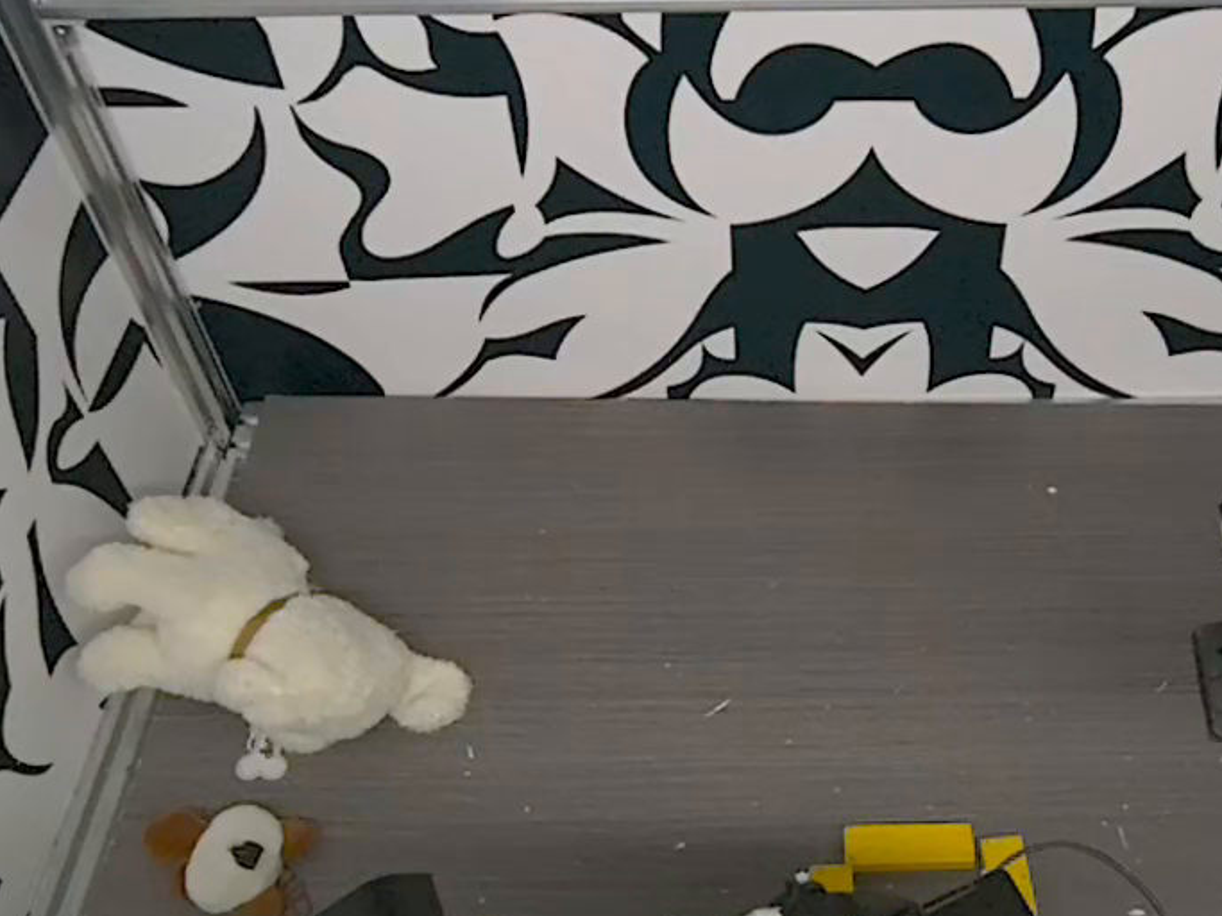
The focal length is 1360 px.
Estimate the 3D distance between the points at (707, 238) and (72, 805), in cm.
66.9
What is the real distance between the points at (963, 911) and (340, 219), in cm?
78.6
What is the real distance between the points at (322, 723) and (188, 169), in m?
0.469
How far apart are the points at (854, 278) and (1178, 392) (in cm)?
33.4
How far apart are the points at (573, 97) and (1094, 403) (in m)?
0.547
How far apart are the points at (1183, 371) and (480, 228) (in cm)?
64.0
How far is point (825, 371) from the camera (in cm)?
124.5
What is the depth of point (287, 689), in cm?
93.4
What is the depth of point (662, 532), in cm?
115.0
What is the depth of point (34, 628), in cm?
100.2
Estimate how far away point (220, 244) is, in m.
1.131
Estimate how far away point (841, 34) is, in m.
1.001
